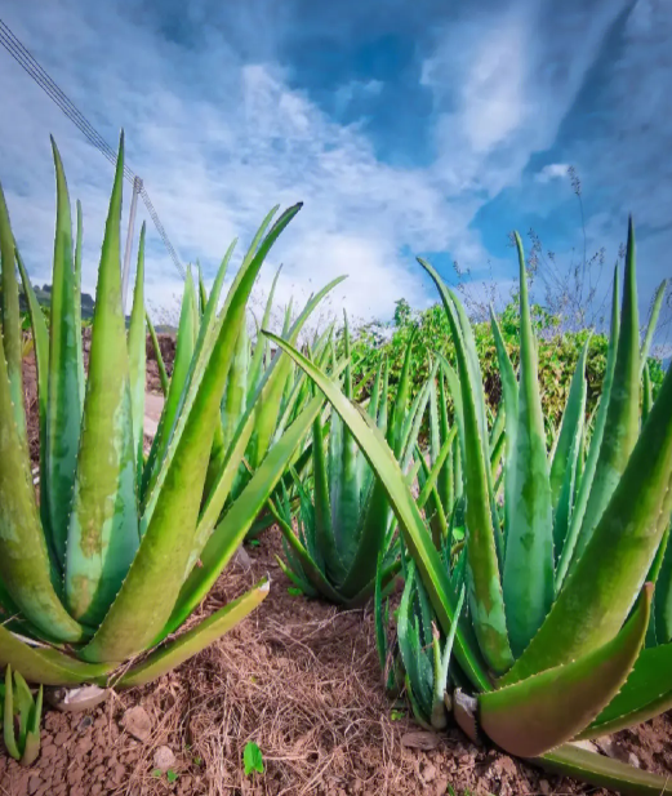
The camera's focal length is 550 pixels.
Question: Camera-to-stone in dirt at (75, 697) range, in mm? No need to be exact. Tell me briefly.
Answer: I'd estimate 618 millimeters.

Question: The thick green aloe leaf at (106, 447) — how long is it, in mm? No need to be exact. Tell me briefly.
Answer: Approximately 515 millimeters.

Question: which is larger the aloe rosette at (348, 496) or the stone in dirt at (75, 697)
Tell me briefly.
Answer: That's the aloe rosette.

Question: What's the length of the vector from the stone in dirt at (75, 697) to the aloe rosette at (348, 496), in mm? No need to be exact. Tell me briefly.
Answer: Roughly 480 millimeters in a straight line.

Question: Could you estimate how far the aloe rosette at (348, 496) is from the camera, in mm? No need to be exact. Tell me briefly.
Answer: Depth: 942 millimeters.

